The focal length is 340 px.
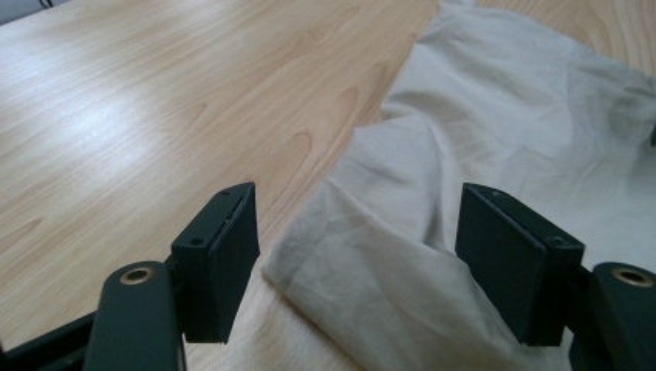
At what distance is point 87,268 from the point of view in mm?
135

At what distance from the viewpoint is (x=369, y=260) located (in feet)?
0.33

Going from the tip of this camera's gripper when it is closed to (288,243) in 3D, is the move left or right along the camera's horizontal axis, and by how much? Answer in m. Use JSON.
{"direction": "left", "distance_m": 0.024}

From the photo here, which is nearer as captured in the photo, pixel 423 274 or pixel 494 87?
pixel 423 274

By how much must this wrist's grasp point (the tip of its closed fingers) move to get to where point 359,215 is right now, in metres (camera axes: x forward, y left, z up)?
(-0.011, 0.000, -0.002)

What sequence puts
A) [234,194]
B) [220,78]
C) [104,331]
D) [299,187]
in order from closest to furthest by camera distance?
[104,331], [234,194], [299,187], [220,78]

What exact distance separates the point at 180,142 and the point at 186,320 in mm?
130

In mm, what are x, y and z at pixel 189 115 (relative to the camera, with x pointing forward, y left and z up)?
(192, 79, 41)

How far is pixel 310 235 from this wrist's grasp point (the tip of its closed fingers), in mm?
19

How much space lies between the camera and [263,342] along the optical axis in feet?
0.39

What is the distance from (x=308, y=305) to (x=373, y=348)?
0.03 meters

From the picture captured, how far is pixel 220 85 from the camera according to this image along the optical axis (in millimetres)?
210

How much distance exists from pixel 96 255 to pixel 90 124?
3.40 inches

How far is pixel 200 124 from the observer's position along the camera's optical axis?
0.616 ft

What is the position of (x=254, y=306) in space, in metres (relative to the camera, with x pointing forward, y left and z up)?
(0.127, 0.028, -0.046)

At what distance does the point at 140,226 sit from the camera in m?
0.15

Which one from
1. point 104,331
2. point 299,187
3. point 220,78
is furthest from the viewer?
point 220,78

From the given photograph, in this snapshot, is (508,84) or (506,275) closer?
(506,275)

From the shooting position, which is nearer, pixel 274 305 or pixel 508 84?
pixel 274 305

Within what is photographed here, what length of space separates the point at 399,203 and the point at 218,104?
14.2cm

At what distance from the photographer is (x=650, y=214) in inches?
5.36

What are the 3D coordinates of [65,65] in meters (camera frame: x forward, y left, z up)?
(0.218, 0.172, 0.079)

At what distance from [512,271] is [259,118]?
0.508 feet

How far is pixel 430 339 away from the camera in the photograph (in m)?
0.09

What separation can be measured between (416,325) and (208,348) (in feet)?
0.25

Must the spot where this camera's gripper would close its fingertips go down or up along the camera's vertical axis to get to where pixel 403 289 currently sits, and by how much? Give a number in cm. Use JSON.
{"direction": "down", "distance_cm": 2.1}

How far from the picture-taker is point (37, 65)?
217mm
